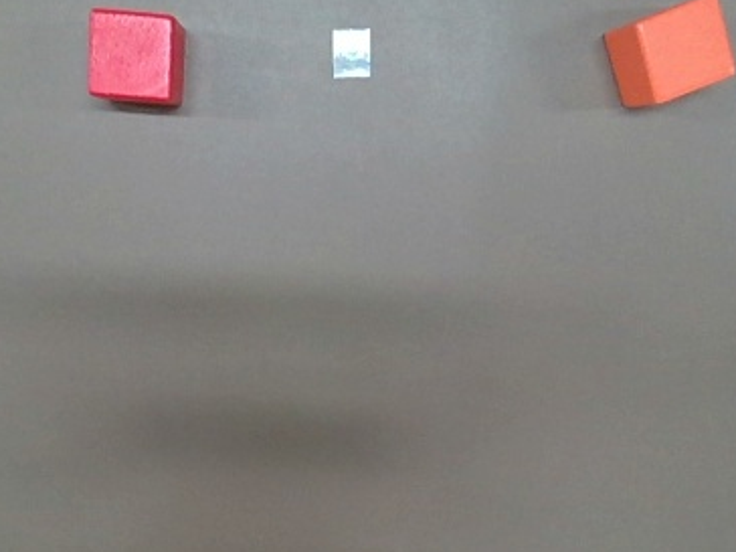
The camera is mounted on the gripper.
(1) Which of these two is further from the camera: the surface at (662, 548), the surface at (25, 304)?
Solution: the surface at (662, 548)
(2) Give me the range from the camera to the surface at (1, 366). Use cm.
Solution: 52.0 centimetres
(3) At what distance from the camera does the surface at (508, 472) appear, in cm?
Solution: 57.1 centimetres
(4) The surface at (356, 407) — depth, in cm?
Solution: 55.1 centimetres
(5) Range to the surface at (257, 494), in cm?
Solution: 55.6 centimetres
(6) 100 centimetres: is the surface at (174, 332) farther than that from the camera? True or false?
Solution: false
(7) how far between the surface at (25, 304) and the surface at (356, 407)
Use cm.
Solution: 24.0 centimetres
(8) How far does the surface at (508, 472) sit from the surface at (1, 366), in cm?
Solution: 36.8 centimetres
